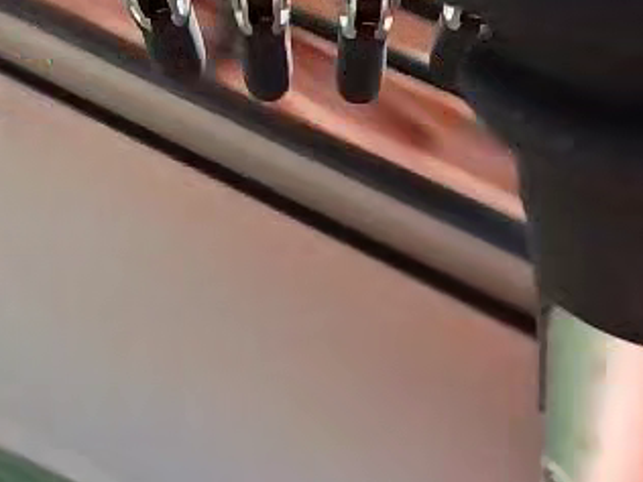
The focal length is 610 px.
Operator: Along the viewing direction, how far away is pixel column 351, row 68?
[A] 192 mm
[B] 46 mm
[C] 94 mm
Robot: A
Operator: Along the viewing direction, how far away is pixel column 552, row 141?
[A] 32 mm
[B] 16 mm
[C] 64 mm
Robot: C
Operator: Along the viewing direction, how far away is pixel column 369, row 94?
[A] 205 mm
[B] 291 mm
[C] 102 mm
[D] 144 mm
Robot: A
Operator: Along the viewing direction, how far away is pixel column 619, row 5?
[A] 23 mm
[B] 35 mm
[C] 53 mm
Robot: C
Operator: Along the viewing direction, how far away is pixel column 521, row 141?
[A] 33 mm
[B] 137 mm
[C] 16 mm
[D] 68 mm
Robot: D
Operator: Along the viewing direction, how far away is pixel column 611, row 293?
[A] 154 mm
[B] 324 mm
[C] 74 mm
Robot: C
Operator: Pixel column 619, row 340 — depth?
[A] 36 mm
[B] 77 mm
Robot: B
Operator: how far is pixel column 521, row 141 from pixel column 369, row 94 in real life
[A] 239 mm
[B] 143 mm
Robot: B
